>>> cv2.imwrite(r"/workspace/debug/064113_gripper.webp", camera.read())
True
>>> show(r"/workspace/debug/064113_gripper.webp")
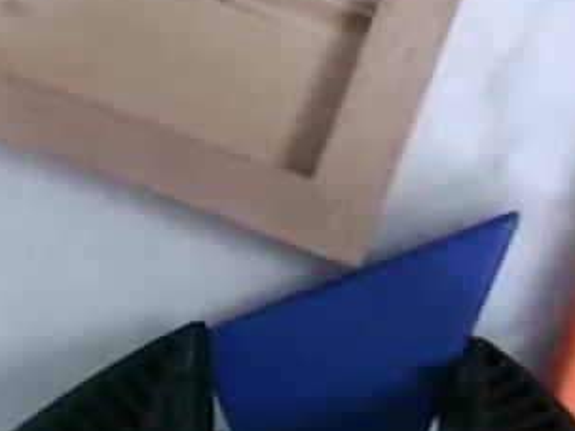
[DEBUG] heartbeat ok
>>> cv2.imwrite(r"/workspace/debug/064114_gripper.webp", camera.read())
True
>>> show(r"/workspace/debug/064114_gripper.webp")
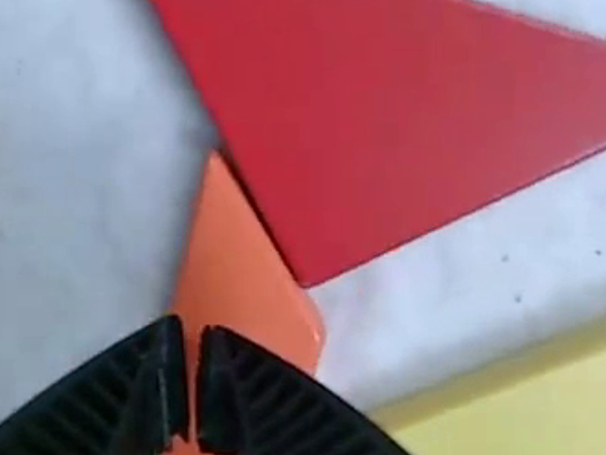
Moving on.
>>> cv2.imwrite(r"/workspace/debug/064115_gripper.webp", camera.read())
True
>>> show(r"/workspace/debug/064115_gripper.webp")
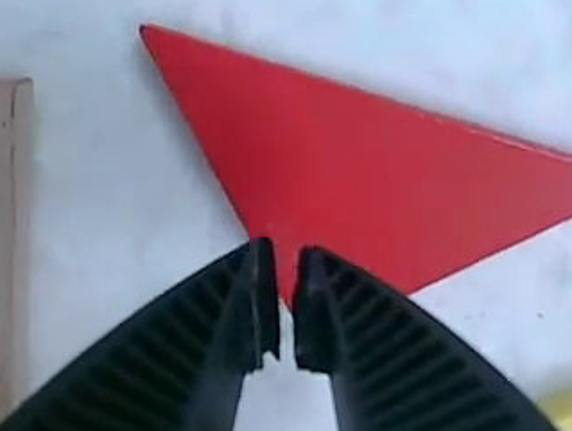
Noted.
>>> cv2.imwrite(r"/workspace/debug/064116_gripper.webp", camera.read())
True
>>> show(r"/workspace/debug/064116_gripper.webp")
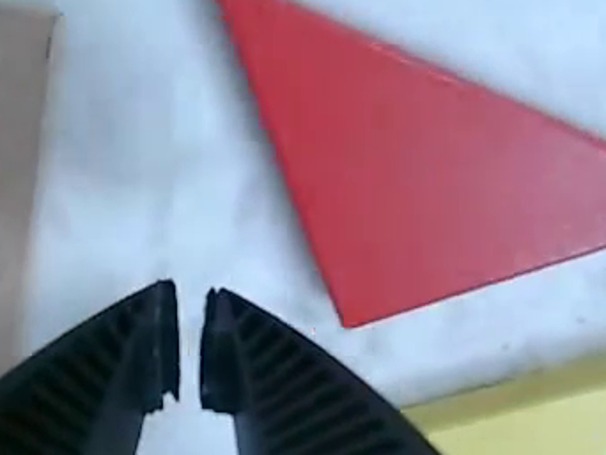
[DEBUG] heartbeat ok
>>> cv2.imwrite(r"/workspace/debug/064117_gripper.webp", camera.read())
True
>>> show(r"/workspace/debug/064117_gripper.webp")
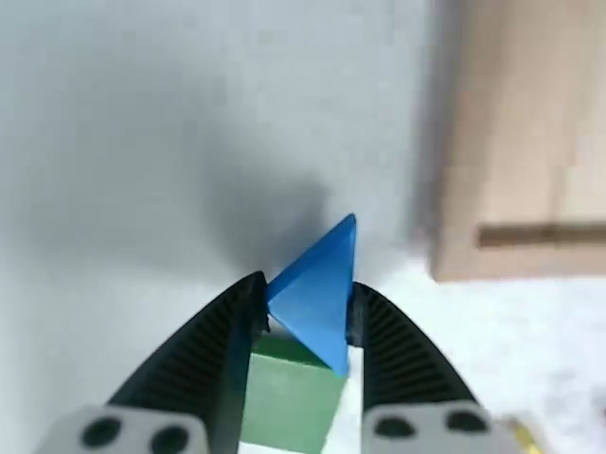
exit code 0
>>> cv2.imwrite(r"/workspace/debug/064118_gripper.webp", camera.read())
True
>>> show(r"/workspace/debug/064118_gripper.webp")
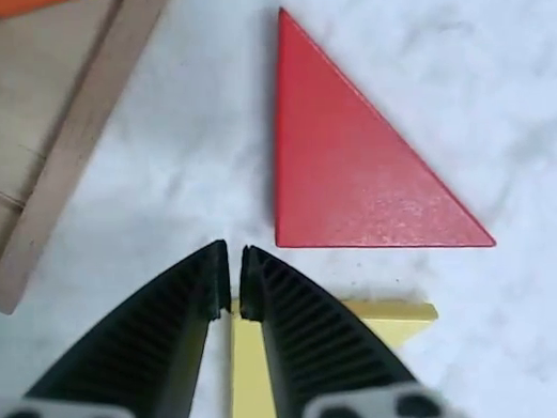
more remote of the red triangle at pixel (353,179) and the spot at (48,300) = spot at (48,300)
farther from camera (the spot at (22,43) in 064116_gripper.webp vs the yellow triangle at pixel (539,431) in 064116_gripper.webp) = yellow triangle at pixel (539,431) in 064116_gripper.webp
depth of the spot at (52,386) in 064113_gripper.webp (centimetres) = 12.4
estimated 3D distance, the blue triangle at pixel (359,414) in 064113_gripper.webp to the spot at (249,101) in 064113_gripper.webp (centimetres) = 4.5
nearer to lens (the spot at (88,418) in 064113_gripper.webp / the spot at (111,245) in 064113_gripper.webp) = spot at (88,418) in 064113_gripper.webp
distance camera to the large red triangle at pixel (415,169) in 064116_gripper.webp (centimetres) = 13.4
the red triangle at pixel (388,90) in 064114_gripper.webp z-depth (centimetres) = 12.1
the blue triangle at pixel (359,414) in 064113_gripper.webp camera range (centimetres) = 11.4
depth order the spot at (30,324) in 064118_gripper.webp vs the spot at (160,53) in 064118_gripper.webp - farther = spot at (30,324) in 064118_gripper.webp
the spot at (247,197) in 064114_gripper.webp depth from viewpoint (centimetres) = 12.9
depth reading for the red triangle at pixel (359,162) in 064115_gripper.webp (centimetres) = 14.7
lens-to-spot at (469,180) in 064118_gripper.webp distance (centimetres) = 14.8
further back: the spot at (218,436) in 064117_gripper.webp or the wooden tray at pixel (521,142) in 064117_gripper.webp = wooden tray at pixel (521,142) in 064117_gripper.webp
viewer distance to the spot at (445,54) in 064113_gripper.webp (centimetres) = 11.8
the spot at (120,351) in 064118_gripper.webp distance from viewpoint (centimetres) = 9.1
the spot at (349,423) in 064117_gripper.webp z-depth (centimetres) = 14.4
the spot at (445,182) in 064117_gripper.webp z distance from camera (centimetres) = 10.8
